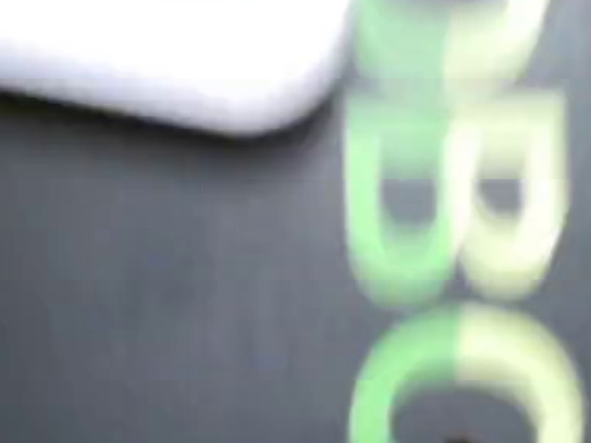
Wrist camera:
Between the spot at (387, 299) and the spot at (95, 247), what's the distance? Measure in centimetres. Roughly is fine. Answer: ~6 centimetres
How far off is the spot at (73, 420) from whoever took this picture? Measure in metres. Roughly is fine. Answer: Looks like 0.11 metres.
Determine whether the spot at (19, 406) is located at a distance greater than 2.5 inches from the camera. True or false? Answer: true
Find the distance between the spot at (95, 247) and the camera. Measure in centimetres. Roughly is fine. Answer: That's 11 centimetres.
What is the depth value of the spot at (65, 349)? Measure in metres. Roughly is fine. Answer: 0.11 metres or so.
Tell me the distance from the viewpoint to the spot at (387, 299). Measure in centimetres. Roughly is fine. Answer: 11 centimetres.
